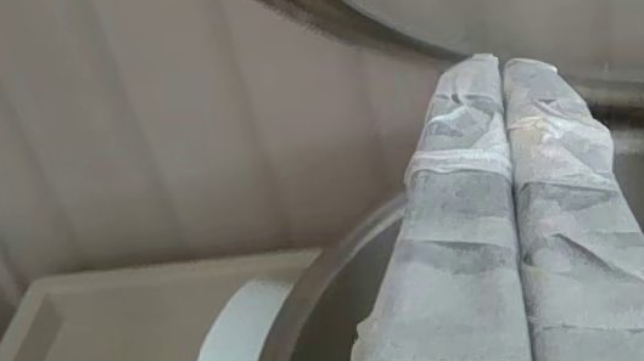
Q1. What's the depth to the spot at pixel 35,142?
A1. 21.2 inches

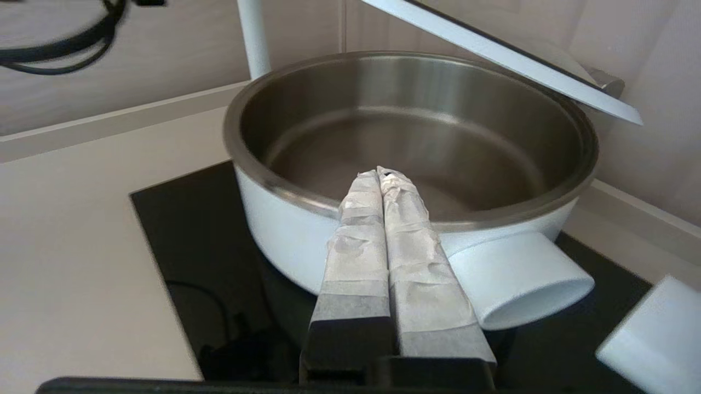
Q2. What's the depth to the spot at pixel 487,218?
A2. 8.0 inches

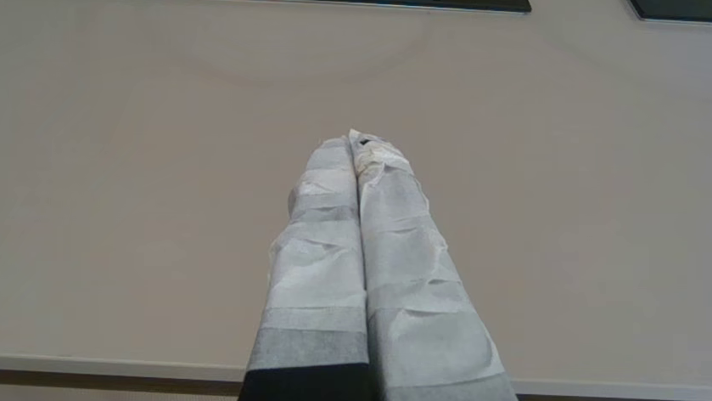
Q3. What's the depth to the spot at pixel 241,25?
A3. 14.1 inches

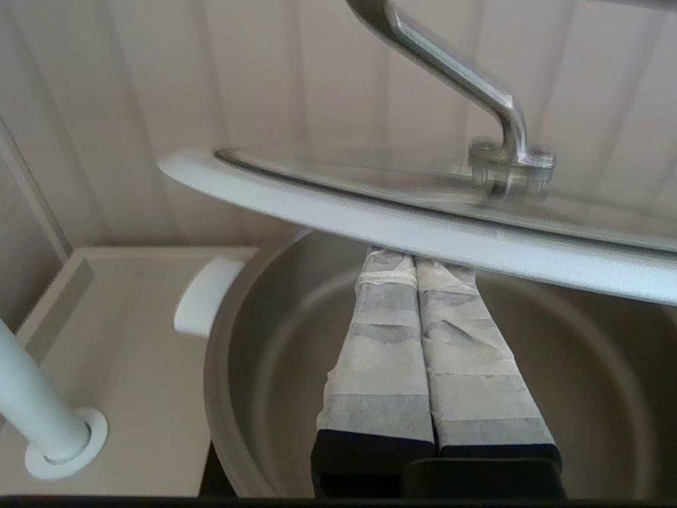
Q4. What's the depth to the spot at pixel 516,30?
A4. 15.3 inches

